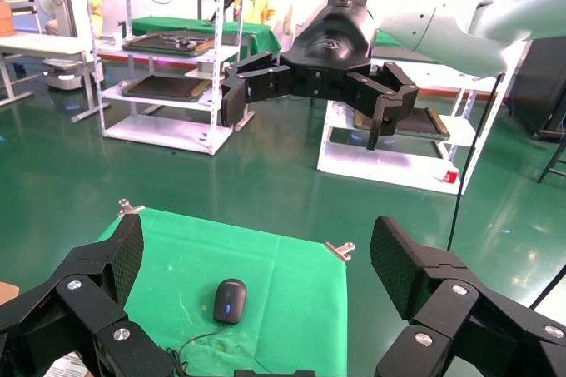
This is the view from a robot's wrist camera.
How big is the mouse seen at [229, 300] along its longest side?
Around 8.5 cm
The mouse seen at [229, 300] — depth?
Around 68.8 cm
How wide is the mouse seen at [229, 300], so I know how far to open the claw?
Around 5.9 cm
